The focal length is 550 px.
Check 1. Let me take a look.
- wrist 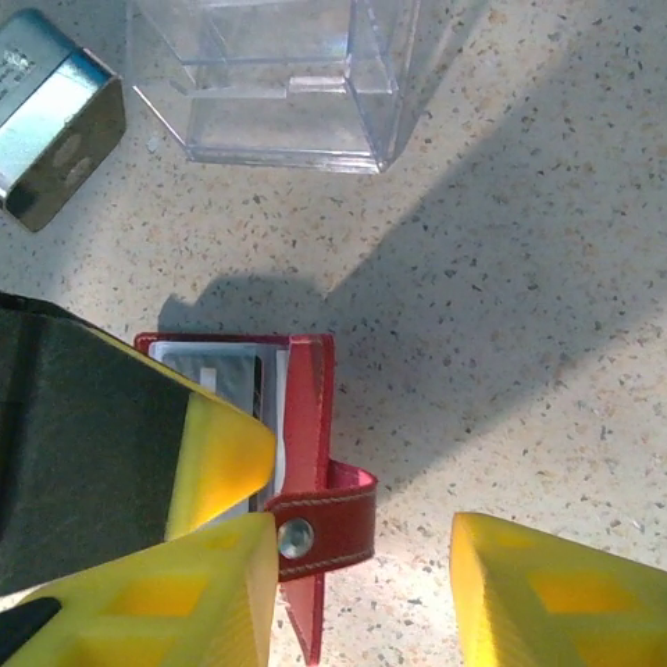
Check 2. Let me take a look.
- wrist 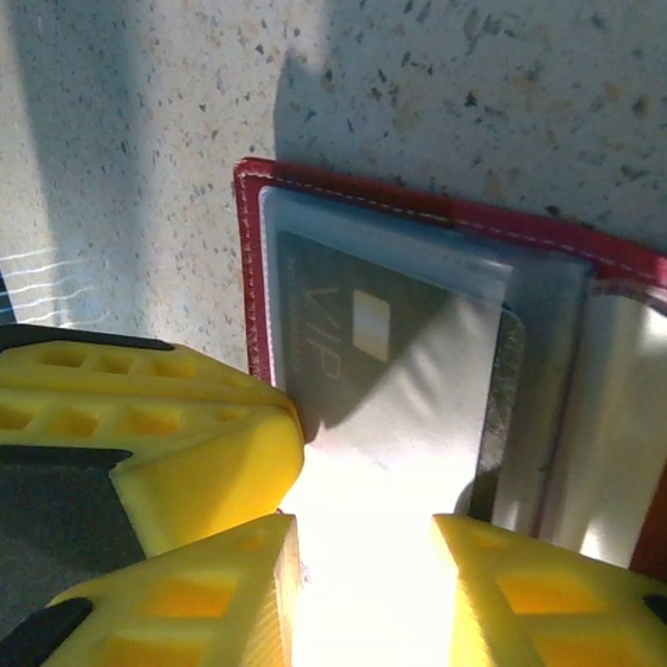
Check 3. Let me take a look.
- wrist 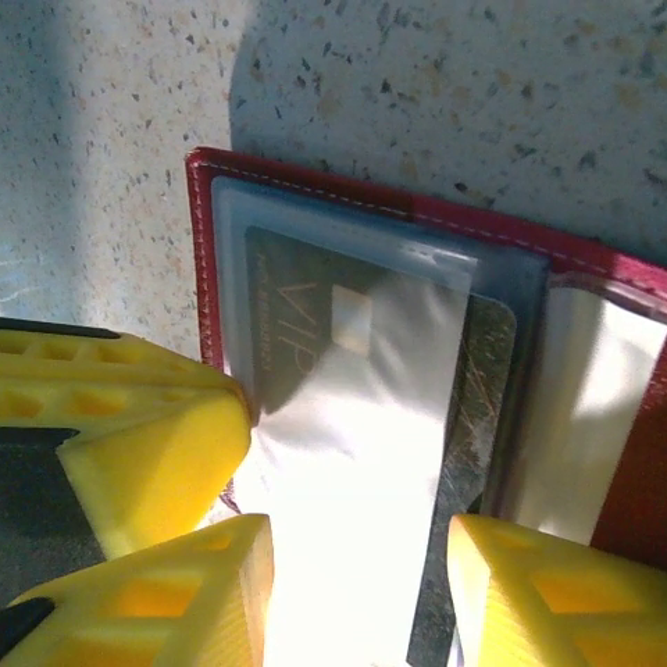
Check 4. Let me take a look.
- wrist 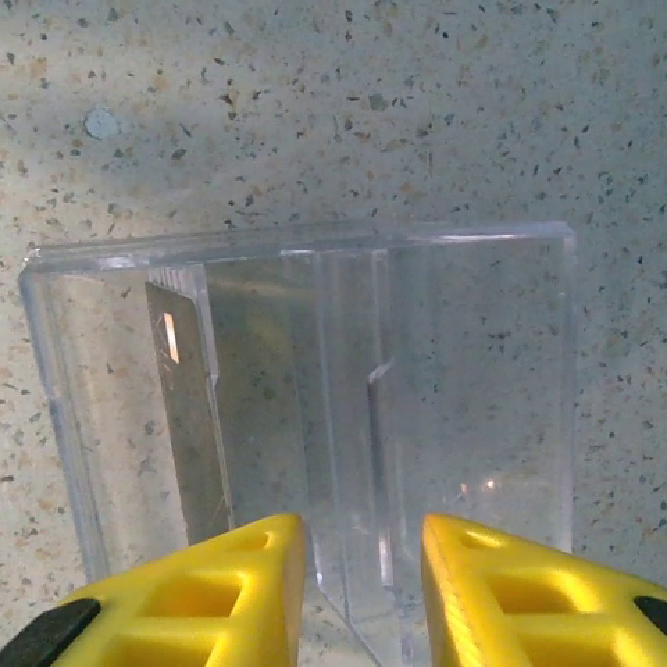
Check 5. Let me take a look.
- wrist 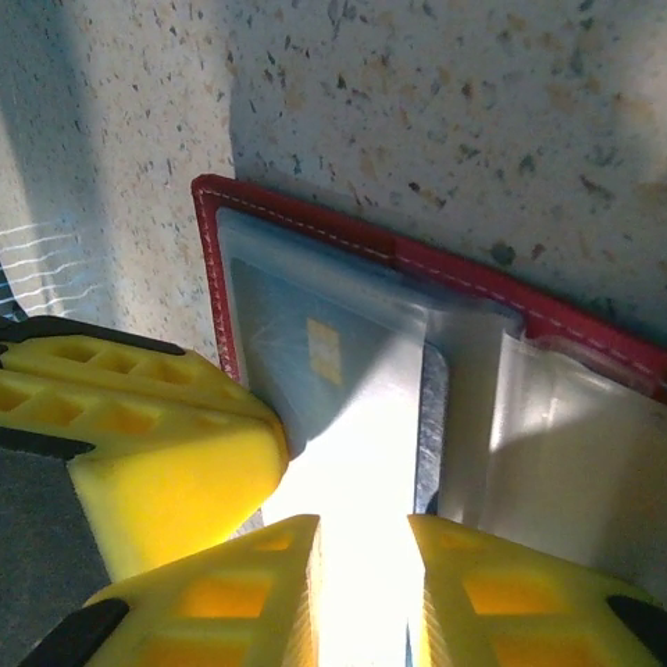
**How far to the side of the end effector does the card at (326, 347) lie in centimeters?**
0.6 centimetres left

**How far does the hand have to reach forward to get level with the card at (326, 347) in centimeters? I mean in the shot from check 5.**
around 1.4 centimetres

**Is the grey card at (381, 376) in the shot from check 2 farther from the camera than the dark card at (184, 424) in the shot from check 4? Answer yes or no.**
no

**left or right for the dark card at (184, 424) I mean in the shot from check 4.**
left

